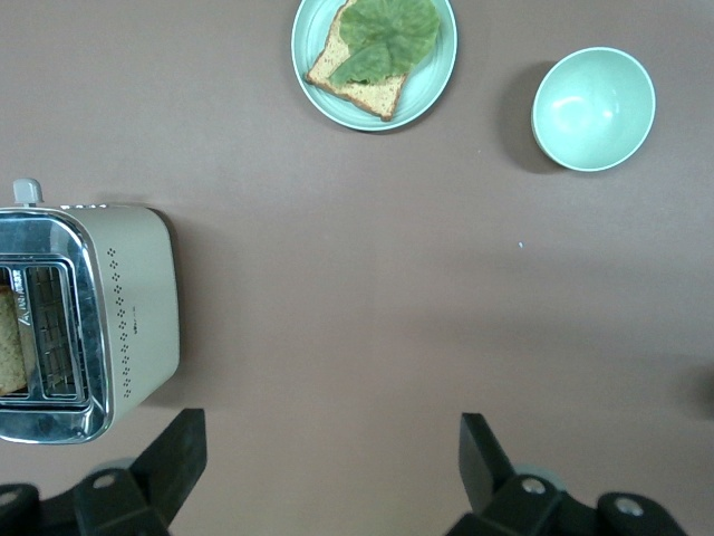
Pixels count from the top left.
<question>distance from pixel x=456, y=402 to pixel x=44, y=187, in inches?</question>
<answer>~25.8 inches</answer>
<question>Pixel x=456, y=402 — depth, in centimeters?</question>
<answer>~61.8 centimeters</answer>
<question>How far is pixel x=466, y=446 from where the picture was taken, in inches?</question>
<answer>~5.5 inches</answer>
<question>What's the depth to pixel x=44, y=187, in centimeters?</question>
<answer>~59.7 centimeters</answer>
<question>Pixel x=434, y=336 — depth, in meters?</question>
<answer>~0.603 meters</answer>
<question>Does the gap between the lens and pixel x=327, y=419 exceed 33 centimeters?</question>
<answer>Yes</answer>
